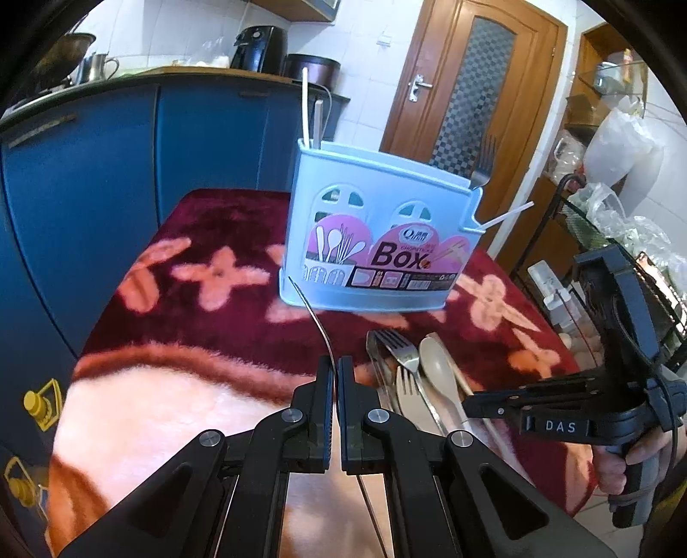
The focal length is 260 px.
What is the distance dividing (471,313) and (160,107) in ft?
2.359

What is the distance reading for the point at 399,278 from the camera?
9.64 inches

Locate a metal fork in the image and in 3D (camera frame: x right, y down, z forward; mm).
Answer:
[483, 165], at (154, -136, 227)

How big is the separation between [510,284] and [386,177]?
1.152ft

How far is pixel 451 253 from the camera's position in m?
0.239

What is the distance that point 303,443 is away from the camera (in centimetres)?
7.2

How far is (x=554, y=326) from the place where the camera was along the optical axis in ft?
1.244

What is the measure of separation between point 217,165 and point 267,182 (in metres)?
0.348

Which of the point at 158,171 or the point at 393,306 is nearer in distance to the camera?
the point at 393,306

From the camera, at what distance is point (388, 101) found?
1.215 m

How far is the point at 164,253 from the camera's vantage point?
255 millimetres

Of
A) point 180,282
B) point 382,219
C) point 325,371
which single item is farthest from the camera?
point 180,282

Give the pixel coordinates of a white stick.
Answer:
(507, 215)

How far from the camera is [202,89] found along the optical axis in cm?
45.5

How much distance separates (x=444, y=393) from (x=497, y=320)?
17.4cm

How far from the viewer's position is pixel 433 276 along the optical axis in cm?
25.4

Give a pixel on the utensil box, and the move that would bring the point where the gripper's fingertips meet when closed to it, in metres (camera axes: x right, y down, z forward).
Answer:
(378,232), offset (0.032, -0.084, 0.076)

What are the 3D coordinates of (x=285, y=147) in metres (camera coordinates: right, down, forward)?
(-0.225, -0.628, 0.995)

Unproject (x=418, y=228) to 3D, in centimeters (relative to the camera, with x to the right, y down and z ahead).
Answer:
(6.4, -5.2, 20.0)

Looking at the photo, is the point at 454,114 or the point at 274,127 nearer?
the point at 274,127
